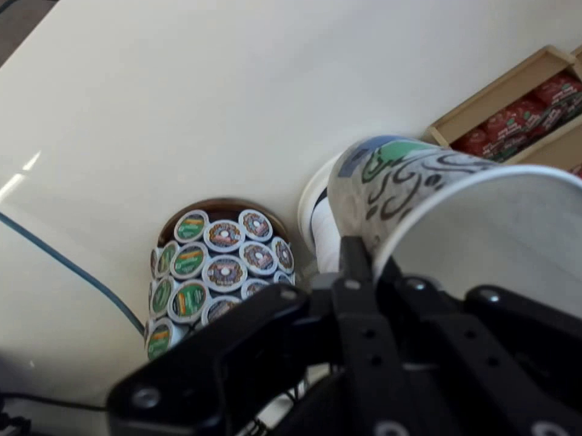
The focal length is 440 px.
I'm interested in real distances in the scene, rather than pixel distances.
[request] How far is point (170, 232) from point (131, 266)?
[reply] roughly 4.8 in
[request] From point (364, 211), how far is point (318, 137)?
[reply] roughly 16.4 in
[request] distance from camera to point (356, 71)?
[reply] roughly 20.9 in
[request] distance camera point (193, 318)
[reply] roughly 18.1 in
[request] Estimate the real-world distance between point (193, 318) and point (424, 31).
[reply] roughly 16.1 in
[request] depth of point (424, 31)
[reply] roughly 20.1 in
